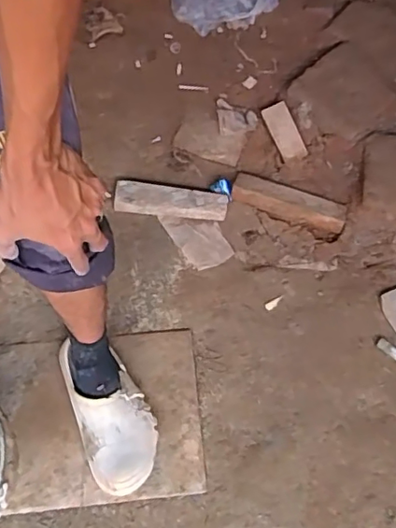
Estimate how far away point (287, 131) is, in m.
1.256
